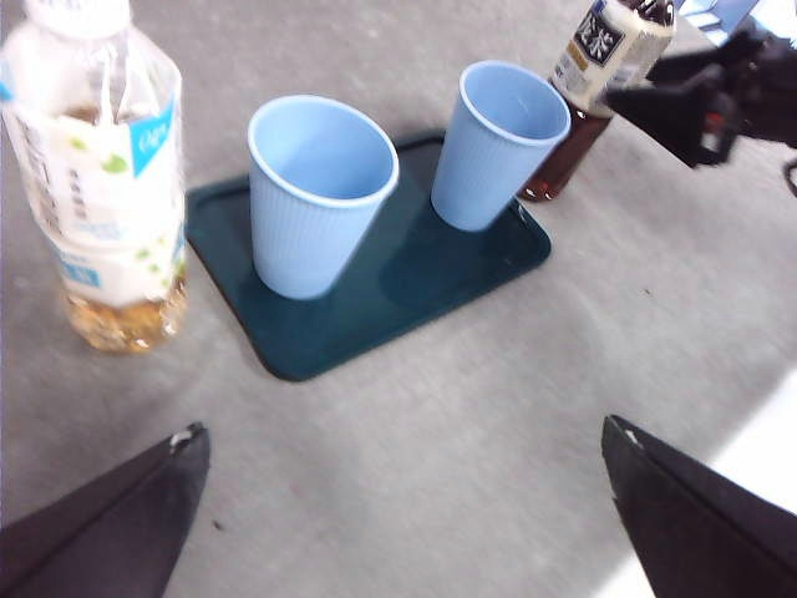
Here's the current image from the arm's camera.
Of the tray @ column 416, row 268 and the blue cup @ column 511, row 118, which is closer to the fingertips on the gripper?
tray
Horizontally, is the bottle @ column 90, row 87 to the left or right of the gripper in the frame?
left
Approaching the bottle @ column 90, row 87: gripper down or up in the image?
up
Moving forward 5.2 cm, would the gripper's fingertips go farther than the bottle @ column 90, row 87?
No.
